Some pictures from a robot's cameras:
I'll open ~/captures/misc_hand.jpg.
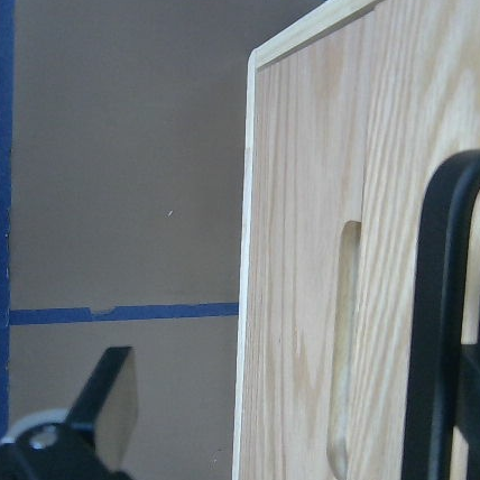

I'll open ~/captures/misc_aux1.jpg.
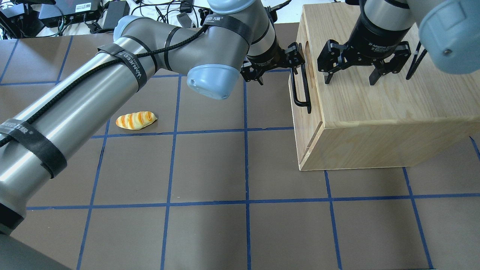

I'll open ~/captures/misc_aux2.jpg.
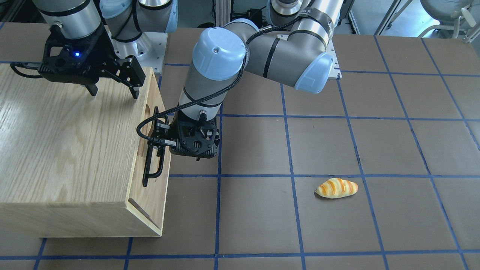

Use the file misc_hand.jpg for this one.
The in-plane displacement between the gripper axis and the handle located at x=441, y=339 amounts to 4 centimetres to the right and 2 centimetres up.
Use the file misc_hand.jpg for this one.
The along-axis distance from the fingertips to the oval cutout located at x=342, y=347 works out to 8 centimetres.
